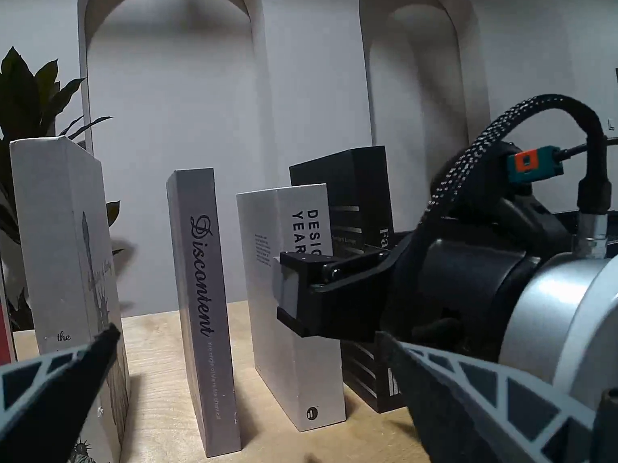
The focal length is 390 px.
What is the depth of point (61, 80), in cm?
148.5
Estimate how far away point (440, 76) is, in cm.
217.8
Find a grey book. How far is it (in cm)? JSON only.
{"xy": [191, 188], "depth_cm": 29.8}
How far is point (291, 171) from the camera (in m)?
0.489
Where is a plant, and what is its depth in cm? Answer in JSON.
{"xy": [23, 102], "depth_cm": 120.0}
